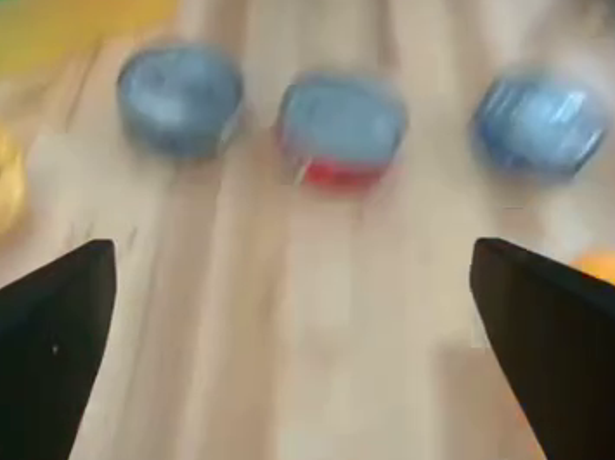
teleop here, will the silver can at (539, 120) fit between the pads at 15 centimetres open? Yes
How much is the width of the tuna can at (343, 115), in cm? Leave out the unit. 8.6
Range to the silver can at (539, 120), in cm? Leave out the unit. 40.4
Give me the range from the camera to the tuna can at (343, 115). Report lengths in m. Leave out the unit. 0.387
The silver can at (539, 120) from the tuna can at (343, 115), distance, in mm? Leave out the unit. 146
